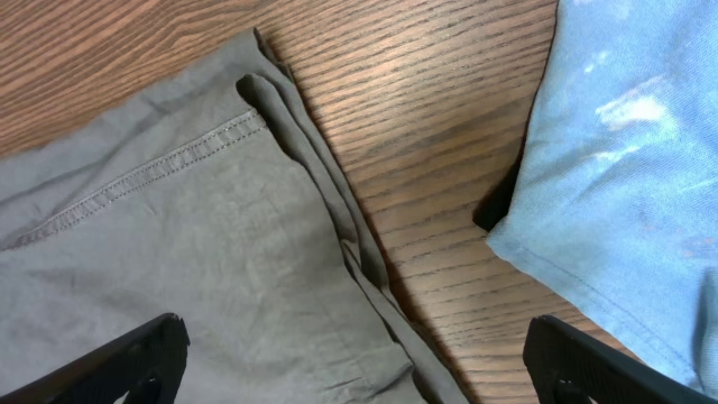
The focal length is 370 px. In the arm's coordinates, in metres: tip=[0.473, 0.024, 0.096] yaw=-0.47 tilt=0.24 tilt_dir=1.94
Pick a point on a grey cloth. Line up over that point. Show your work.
Grey cloth: pixel (181, 212)
Where the gripper would land: (392, 218)
Error right in the picture ~ -0.126 m
Error up in the picture ~ -0.006 m
Picture right, in the arm's axes = (cos(yaw), sin(yaw)) = (cos(-0.47), sin(-0.47)) = (0.892, -0.453)
Picture up, in the arm's axes = (-sin(yaw), cos(yaw)) = (0.453, 0.892)
Move = error right * picture right + error up * picture up = -0.126 * (0.892, -0.453) + (-0.006) * (0.453, 0.892) = (-0.115, 0.052) m
Target = tip + move = (0.473, 0.024) + (-0.115, 0.052) = (0.358, 0.076) m
Length of the move = sqrt((-0.115)**2 + 0.052**2) = 0.126 m
Lined up before moving (within 0.02 m)? 0.126 >= 0.02, so no
